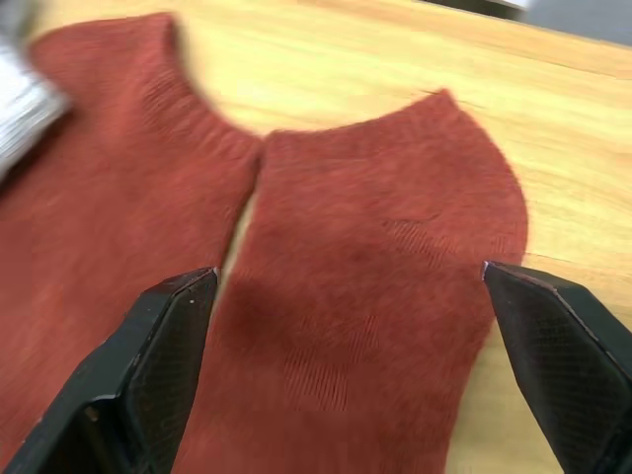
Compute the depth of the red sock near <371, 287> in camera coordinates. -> approximately 130 mm
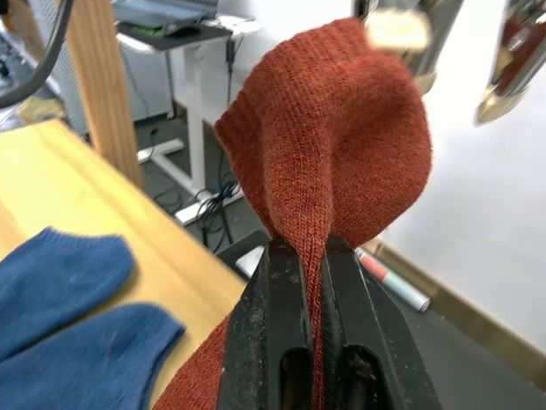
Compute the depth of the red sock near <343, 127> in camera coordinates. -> approximately 94 mm
